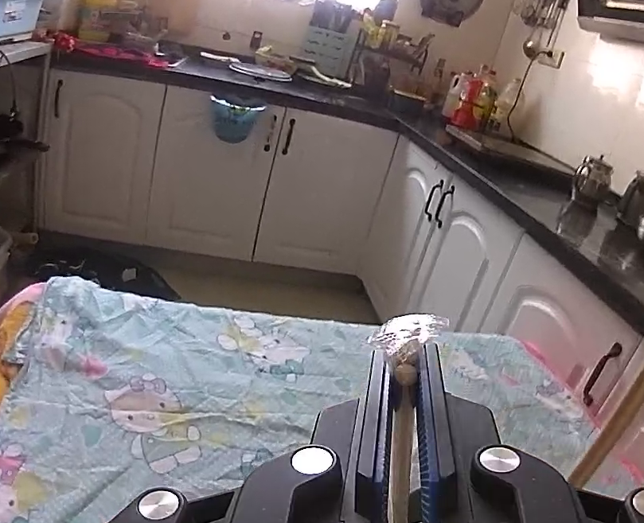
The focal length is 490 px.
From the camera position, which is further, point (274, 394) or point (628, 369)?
point (628, 369)

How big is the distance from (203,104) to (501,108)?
116.5 cm

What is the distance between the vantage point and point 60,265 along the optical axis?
149.6 centimetres

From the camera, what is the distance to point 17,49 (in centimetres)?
110.2

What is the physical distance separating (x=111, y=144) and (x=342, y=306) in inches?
39.53

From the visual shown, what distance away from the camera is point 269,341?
25.13 inches

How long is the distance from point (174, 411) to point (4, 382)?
19.8 cm

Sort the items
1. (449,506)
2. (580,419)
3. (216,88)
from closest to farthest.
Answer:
(449,506) → (580,419) → (216,88)

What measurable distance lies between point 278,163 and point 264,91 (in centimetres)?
25.5

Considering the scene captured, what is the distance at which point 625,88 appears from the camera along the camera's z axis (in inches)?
52.48

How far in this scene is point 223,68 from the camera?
1674 mm

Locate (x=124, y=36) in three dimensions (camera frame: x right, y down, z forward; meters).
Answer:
(-0.783, -0.841, 1.634)

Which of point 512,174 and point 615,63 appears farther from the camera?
point 615,63

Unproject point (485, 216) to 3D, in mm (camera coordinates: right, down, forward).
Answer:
(390, -109, 1131)

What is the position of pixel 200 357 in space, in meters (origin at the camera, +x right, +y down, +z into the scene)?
(-0.149, 0.114, 0.574)

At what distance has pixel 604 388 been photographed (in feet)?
2.280

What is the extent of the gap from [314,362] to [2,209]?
1.397 m

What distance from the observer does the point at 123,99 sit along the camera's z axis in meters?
1.472

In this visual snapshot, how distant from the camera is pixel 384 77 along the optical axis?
6.553 ft

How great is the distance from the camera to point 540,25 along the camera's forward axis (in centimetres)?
180.2

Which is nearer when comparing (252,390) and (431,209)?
(252,390)

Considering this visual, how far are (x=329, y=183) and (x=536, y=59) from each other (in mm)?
1046

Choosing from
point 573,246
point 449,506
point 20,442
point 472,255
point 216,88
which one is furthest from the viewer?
point 216,88
